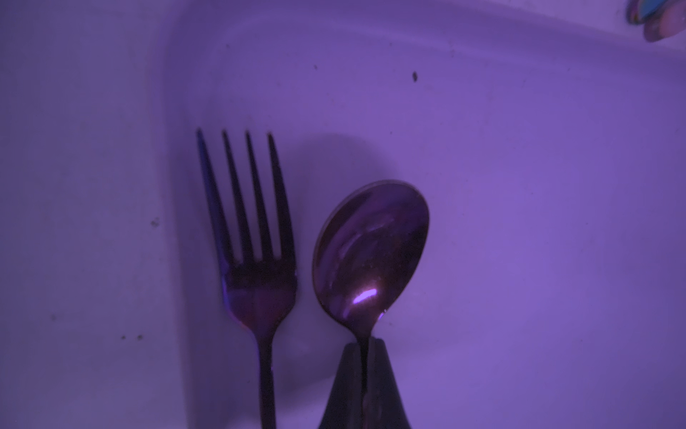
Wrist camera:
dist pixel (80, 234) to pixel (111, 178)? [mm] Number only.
17
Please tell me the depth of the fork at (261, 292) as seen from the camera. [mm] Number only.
80
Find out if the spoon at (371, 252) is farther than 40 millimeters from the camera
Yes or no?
Yes
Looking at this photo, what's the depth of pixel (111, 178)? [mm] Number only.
68
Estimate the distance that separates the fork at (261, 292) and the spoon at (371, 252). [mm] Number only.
39
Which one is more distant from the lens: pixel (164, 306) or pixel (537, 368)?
pixel (537, 368)
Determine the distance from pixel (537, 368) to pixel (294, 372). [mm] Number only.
131
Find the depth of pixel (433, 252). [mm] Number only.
98
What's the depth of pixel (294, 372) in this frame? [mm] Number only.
92
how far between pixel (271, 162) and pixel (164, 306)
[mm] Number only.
56
